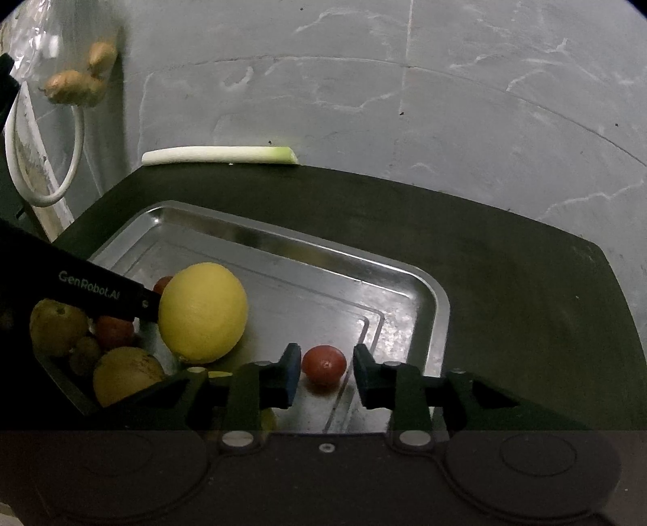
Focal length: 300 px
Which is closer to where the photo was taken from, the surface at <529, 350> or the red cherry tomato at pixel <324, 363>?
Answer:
The red cherry tomato at pixel <324, 363>.
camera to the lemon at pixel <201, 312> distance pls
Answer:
0.162 meters.
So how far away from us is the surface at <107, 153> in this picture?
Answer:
0.462 meters.
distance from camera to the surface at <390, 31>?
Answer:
0.241 meters.
